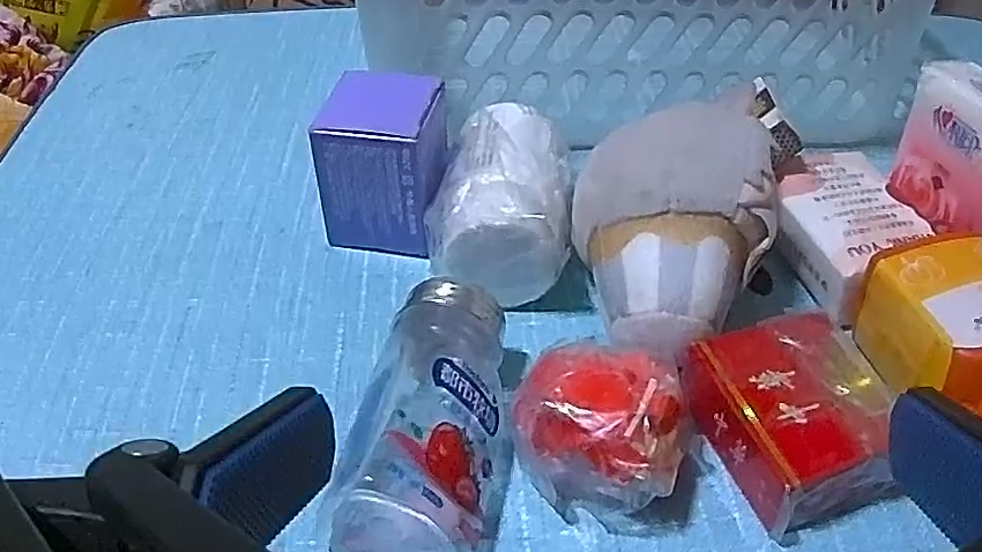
After a top-bottom mirror of this image, would the red gift box @ [786, 398] sit in the left or right half? Right.
Suppose a fan blew on the red gift box @ [786, 398] from the side that faces away from the centre of the picture. Which way would it get pushed, left or right? Left.
If this image were displayed normally, would the pink tissue pack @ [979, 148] show up on the right or left half? Right.
